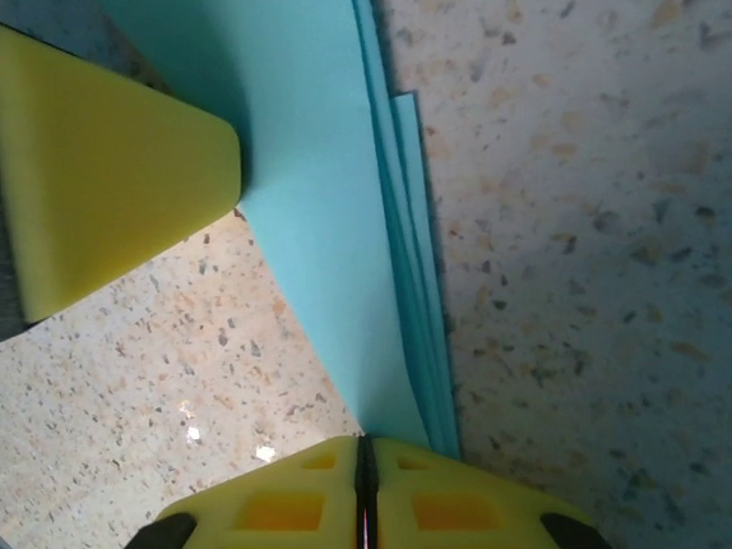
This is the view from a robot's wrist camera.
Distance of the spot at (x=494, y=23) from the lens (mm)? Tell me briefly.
The distance from the camera to the spot at (x=494, y=23) is 62 mm.

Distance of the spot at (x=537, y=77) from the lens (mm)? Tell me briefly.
The distance from the camera to the spot at (x=537, y=77) is 61 mm.

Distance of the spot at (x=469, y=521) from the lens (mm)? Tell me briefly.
The distance from the camera to the spot at (x=469, y=521) is 71 mm.

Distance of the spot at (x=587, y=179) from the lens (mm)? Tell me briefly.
The distance from the camera to the spot at (x=587, y=179) is 61 mm.

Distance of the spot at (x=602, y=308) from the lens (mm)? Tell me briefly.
The distance from the camera to the spot at (x=602, y=308) is 65 mm.

